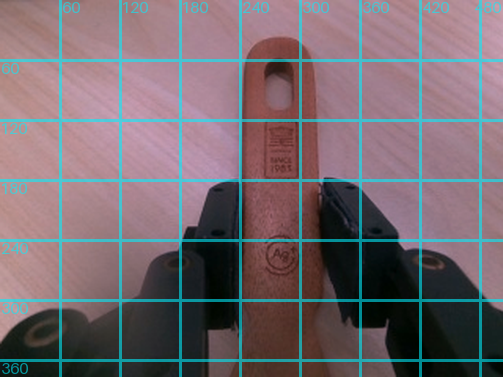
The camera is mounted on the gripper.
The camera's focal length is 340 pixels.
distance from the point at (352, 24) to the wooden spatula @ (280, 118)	64 millimetres.
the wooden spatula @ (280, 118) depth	98 millimetres.
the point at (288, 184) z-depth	92 millimetres.
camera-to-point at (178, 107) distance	125 millimetres.
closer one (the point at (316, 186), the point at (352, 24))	The point at (316, 186).
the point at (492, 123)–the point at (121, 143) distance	132 millimetres.
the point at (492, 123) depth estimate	120 millimetres.
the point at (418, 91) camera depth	124 millimetres.
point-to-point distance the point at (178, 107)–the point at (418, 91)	88 millimetres.
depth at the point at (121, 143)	122 millimetres.
